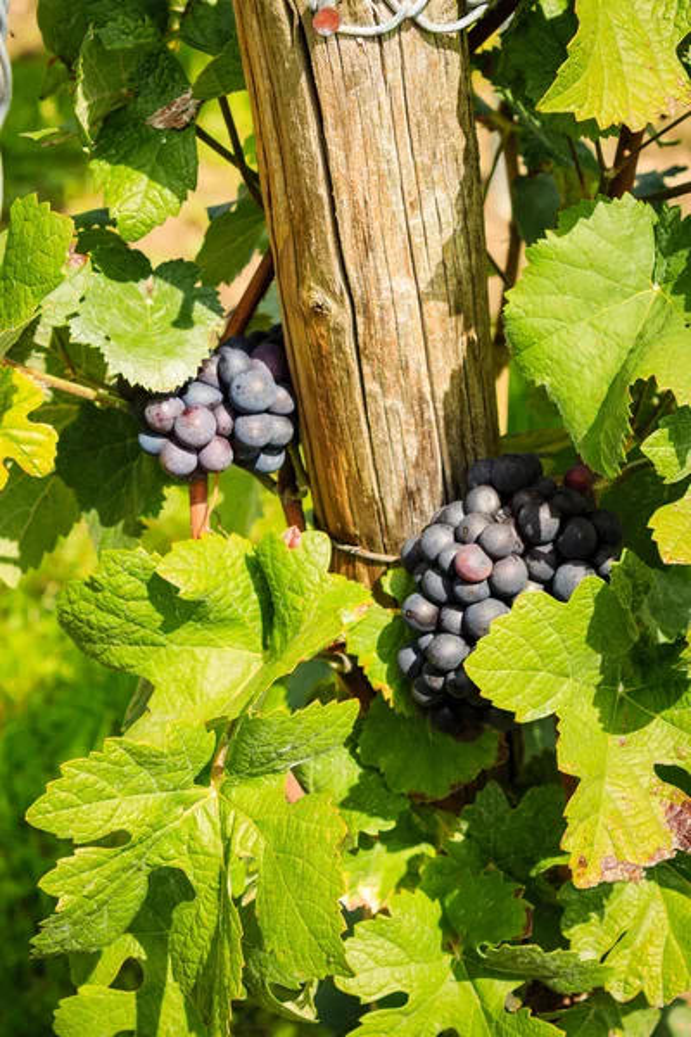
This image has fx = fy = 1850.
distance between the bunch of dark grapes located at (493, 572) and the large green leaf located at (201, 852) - 0.162 metres.
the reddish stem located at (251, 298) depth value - 0.815 metres.
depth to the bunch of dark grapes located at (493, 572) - 0.742 metres.
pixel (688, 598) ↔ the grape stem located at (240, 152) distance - 0.277 metres.
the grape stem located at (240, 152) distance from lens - 0.812 metres.
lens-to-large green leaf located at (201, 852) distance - 0.738 metres.
